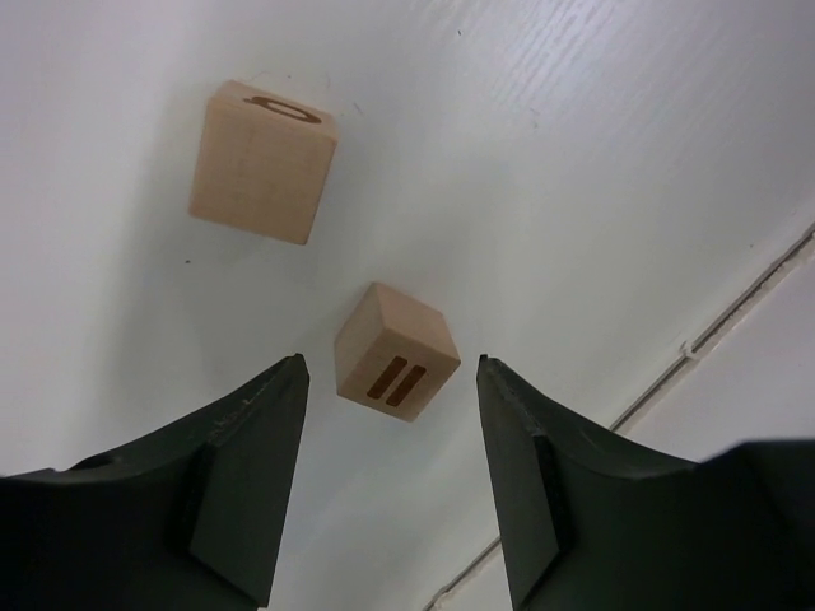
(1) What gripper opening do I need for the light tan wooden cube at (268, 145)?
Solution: It measures about 2.9 cm.
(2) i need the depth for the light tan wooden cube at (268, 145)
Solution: Close to 11.7 cm.
